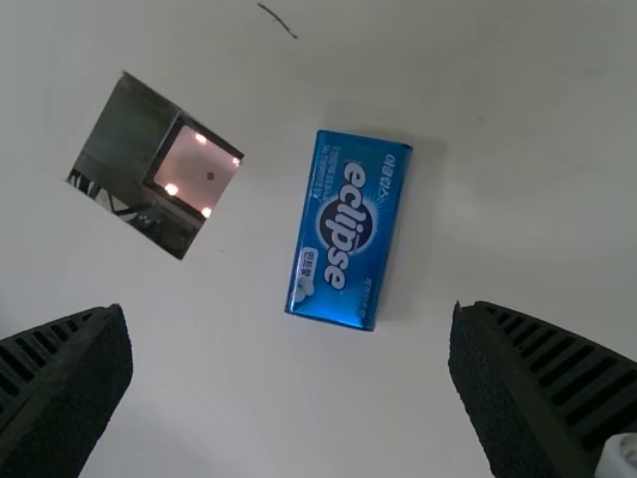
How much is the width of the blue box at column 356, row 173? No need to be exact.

Close to 0.04 metres.

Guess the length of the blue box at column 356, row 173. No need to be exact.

Somewhere around 0.07 metres.

